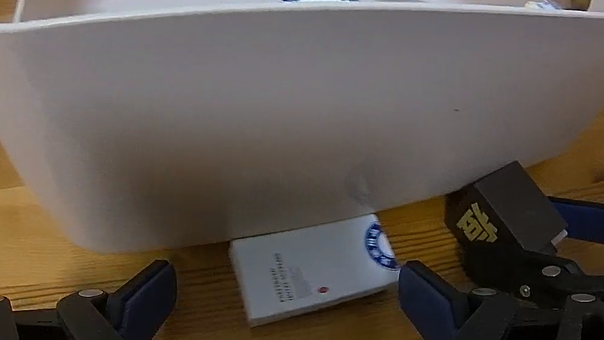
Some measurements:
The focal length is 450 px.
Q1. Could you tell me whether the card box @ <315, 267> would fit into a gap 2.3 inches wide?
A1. Yes.

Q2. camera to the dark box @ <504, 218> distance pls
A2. ~6.4 inches.

